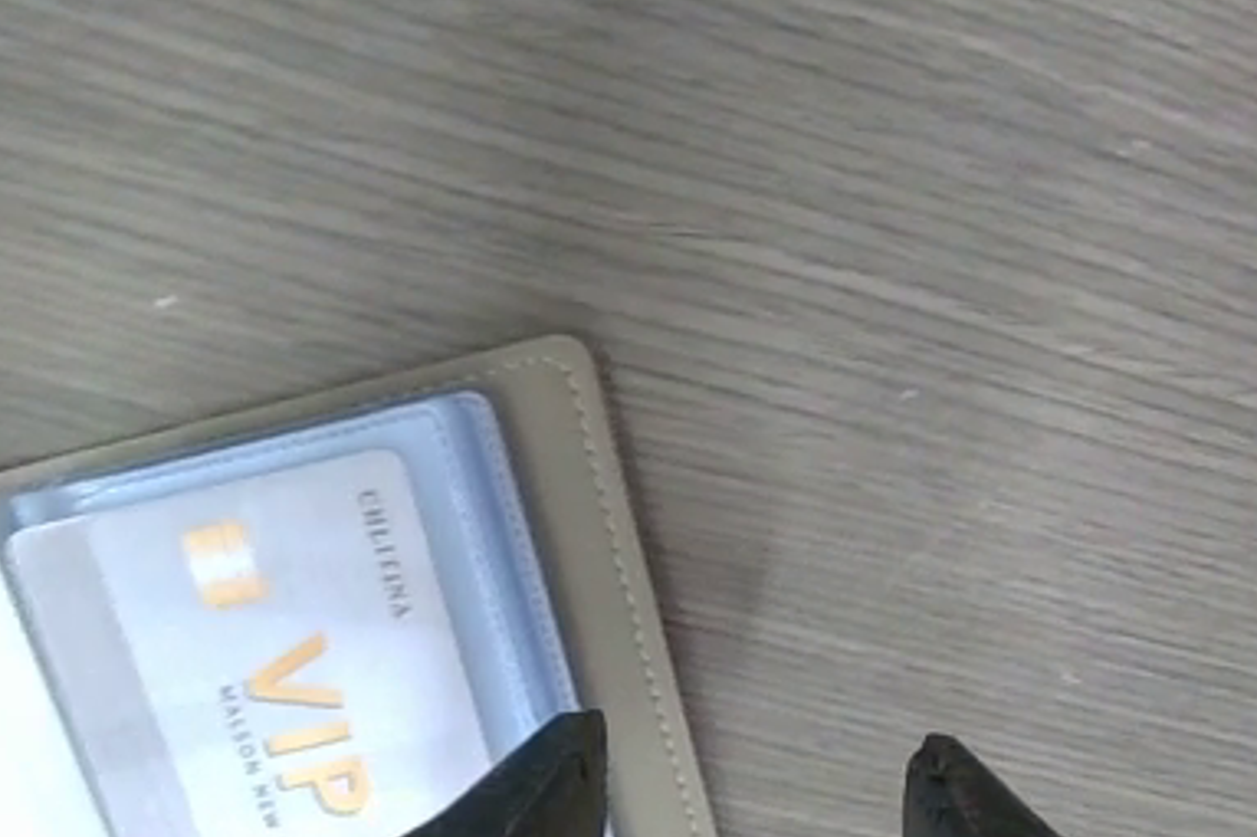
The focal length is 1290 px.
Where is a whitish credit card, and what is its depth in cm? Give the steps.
Pixel: (254, 654)
Endpoints: (80, 748), (447, 615)
Span in pixels = √((447 - 80)² + (748 - 615)²) = 390 px
Physical span ≈ 5.6 cm
Depth = focal length · physical span / span in pixels = 1290 · 5.6 / 390 = 18.5 cm
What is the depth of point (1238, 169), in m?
0.190
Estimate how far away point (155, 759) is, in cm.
18.0
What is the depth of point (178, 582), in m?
0.172
